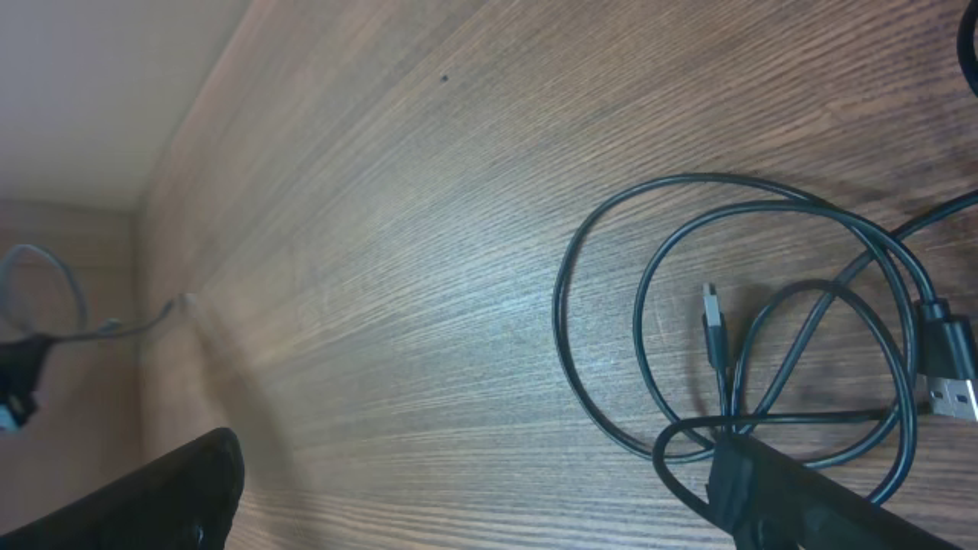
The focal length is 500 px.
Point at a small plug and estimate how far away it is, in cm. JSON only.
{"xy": [949, 356], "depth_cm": 13.7}
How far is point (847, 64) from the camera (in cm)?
16.5
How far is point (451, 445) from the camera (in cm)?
29.8
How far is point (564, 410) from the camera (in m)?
0.24
